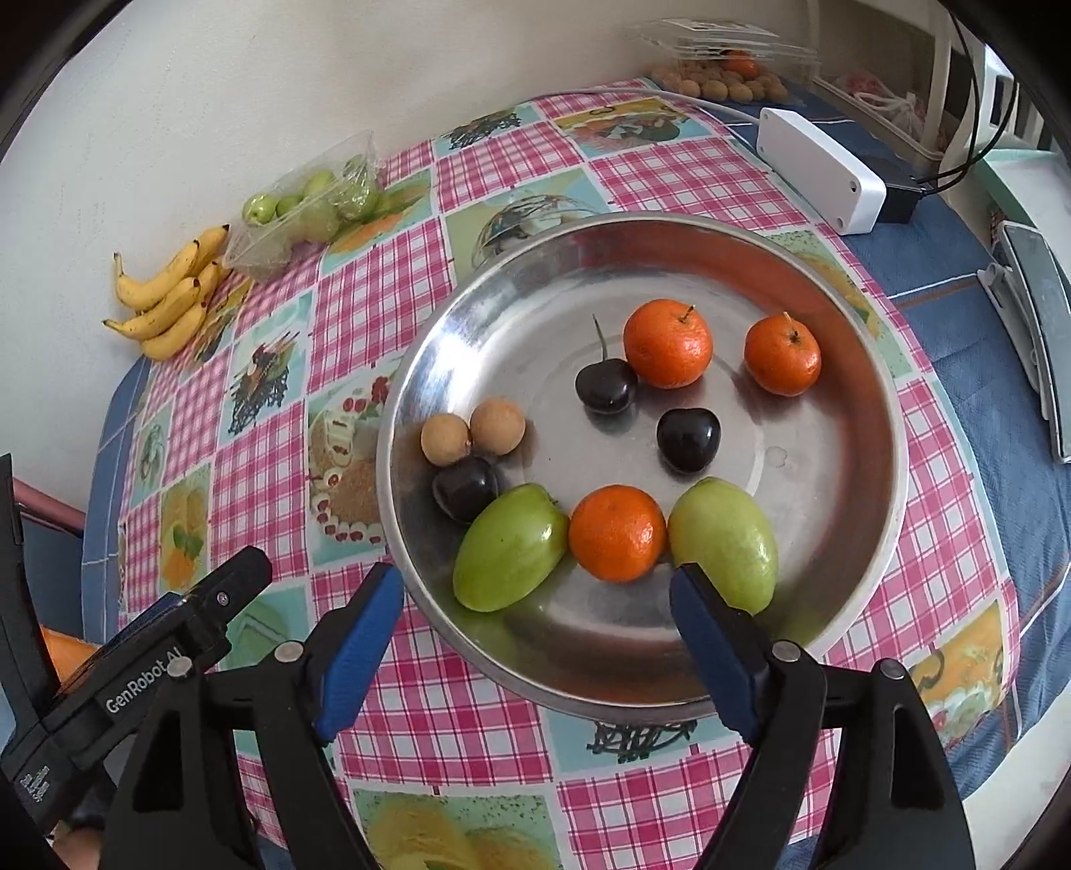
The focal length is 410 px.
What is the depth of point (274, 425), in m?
0.26
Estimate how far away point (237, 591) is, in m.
0.12
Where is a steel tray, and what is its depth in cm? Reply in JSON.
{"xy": [864, 563], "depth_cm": 11.3}
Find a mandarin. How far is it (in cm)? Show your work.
Location: (616, 533)
Edge pixels: (581, 499), (654, 566)
Apparent size = √((654 − 581)² + (566 − 499)²) = 99 px
True size ≈ 3.7 cm
Distance = focal length × true size / apparent size = 410 × 3.7 / 99 = 15.3 cm
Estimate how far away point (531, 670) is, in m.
0.14
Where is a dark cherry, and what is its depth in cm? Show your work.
Location: (466, 489)
Edge pixels: (442, 509), (489, 462)
Apparent size = √((489 − 442)² + (509 − 462)²) = 66 px
True size ≈ 3.0 cm
Distance = focal length × true size / apparent size = 410 × 3.0 / 66 = 18.6 cm
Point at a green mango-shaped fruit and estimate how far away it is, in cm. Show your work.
Location: (509, 546)
Edge pixels: (459, 603), (555, 501)
Apparent size = √((555 − 459)² + (603 − 501)²) = 140 px
True size ≈ 5.6 cm
Distance = focal length × true size / apparent size = 410 × 5.6 / 140 = 16.4 cm
